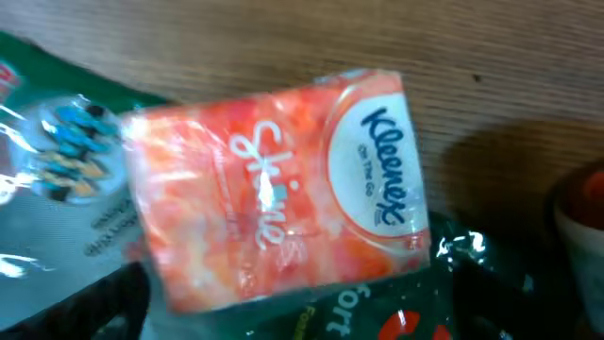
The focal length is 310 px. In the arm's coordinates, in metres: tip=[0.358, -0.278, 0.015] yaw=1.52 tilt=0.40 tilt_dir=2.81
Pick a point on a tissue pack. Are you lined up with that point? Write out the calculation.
Tissue pack: pixel (274, 189)
Going straight down, the gripper lands at: (300, 279)
Offset right in the image ≈ -0.009 m
Offset up in the image ≈ 0.030 m
Image right, in the arm's axes = (cos(yaw), sin(yaw)) = (cos(1.52), sin(1.52)) = (0.051, 0.999)
Image up, in the arm's axes = (-sin(yaw), cos(yaw)) = (-0.999, 0.051)
Move = offset right · image right + offset up · image up = -0.009 · (0.051, 0.999) + 0.030 · (-0.999, 0.051) = (-0.030, -0.007) m
Goal = tip + move = (0.358, -0.278) + (-0.030, -0.007) = (0.328, -0.285) m
Distance to move = √((-0.030)² + (-0.007)²) = 0.031 m
Lined up (within 0.02 m)? 0.031 ≥ 0.02, so no
